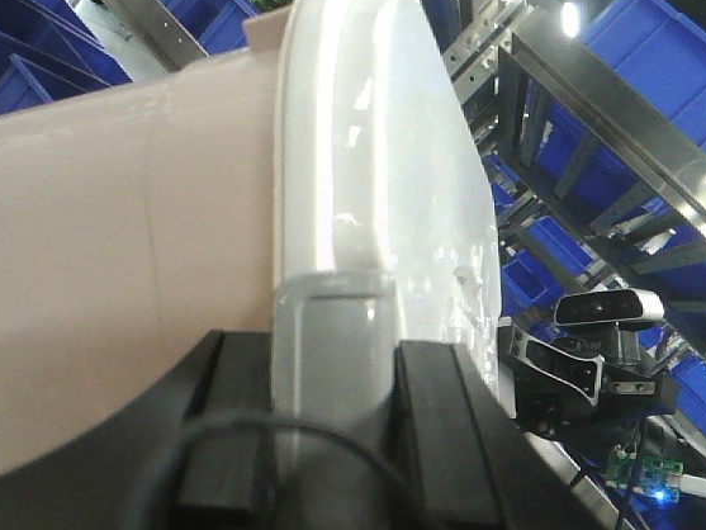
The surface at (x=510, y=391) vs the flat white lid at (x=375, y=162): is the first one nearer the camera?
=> No
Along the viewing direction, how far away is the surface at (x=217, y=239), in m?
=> Approximately 0.13 m
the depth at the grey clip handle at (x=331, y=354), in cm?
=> Approximately 10 cm
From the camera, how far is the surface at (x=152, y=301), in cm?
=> Approximately 13 cm
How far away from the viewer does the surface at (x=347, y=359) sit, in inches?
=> Approximately 4 in
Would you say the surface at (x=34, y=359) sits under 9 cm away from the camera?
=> No
